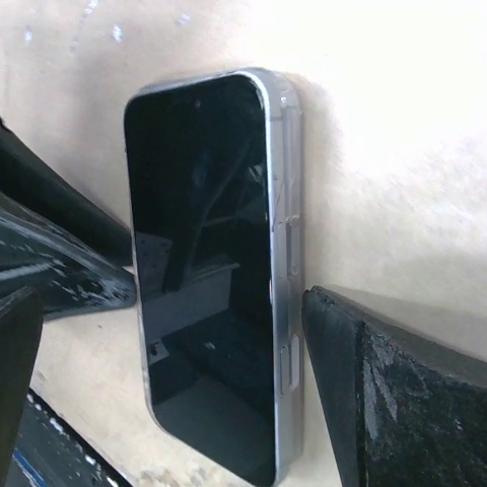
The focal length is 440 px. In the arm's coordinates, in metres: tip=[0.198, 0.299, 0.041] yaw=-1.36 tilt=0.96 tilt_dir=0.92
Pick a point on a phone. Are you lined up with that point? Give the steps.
Phone: at (212, 126)
Where the gripper would land if lowered vertically: (200, 286)
Error right in the picture ≈ 0.006 m
Error up in the picture ≈ 0.056 m
Picture right, in the arm's axes = (cos(yaw), sin(yaw)) = (cos(-1.36), sin(-1.36)) = (0.209, -0.978)
Picture up, in the arm's axes = (-sin(yaw), cos(yaw)) = (0.978, 0.209)
Move = error right · picture right + error up · picture up = 0.006 · (0.209, -0.978) + 0.056 · (0.978, 0.209) = (0.056, 0.006) m
Goal = tip + move = (0.198, 0.299) + (0.056, 0.006) = (0.254, 0.305) m
Length of the move = √(0.056² + 0.006²) = 0.056 m
Lined up (within 0.02 m)? 0.056 ≥ 0.02, so no
